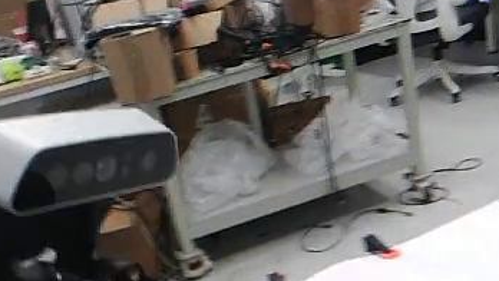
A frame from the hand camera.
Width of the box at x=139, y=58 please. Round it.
19 centimeters

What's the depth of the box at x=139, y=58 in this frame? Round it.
213 centimeters

